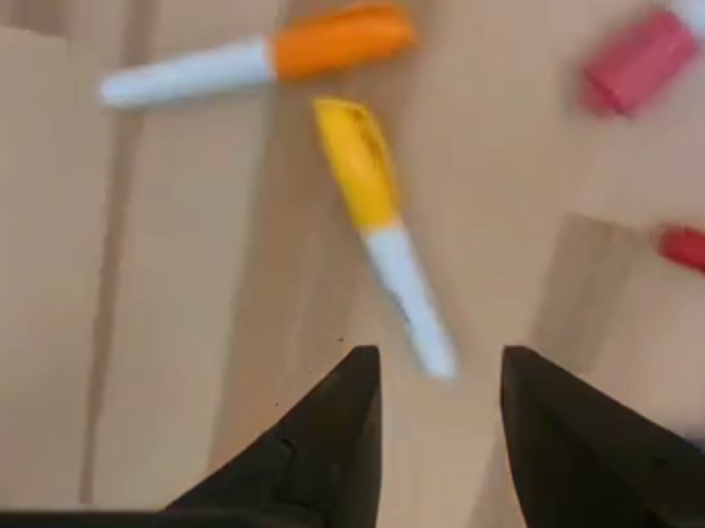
**Question:** What's the difference between how far the spot at pixel x=187, y=437 is and how far the yellow marker at x=380, y=234 is from the camera?
(a) 33 mm (b) 5 mm (c) 9 mm (d) 17 mm
**Answer:** (a) 33 mm

**Question:** Where along the depth axis is the orange marker at x=259, y=59, counting from the camera?
(a) 172 mm (b) 285 mm
**Answer:** (a) 172 mm

**Question:** Is the spot at pixel x=340, y=240 less than 100 mm out from the lens?
(a) No (b) Yes
**Answer:** (a) No

**Question:** Tell me how far into the scene the spot at pixel x=415, y=232 sits, measured from the camera.
(a) 183 mm (b) 92 mm
**Answer:** (a) 183 mm

**Question:** Depth of the spot at pixel x=319, y=208 from the viewer?
(a) 90 mm (b) 186 mm
**Answer:** (b) 186 mm

**Question:** How far back from the lens is the spot at pixel x=82, y=289?
(a) 98 mm (b) 23 mm (c) 203 mm (d) 48 mm
**Answer:** (c) 203 mm

**Question:** Depth to the spot at pixel x=118, y=366, please.
(a) 209 mm (b) 333 mm
**Answer:** (a) 209 mm

